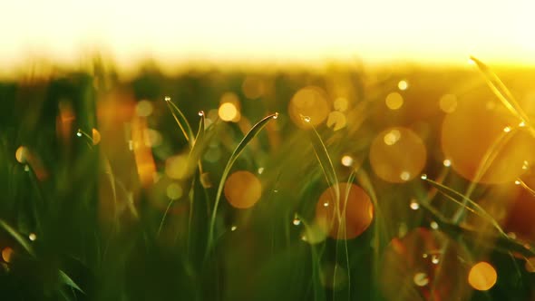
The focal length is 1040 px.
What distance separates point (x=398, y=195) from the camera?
~52.6 centimetres
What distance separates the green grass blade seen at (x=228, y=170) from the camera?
~44.8 centimetres
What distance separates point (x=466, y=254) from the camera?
~46.3 centimetres
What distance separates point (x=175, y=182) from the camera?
~50.9 centimetres
